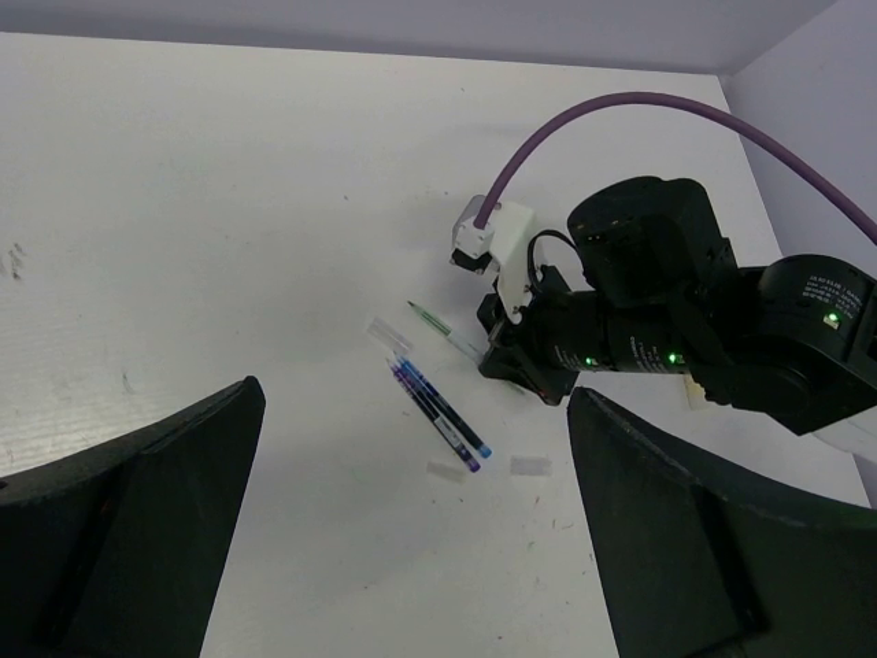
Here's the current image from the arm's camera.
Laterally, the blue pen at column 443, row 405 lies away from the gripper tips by 1.0 centimeters right.
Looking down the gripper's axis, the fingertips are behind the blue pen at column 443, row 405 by 16.5 centimeters.
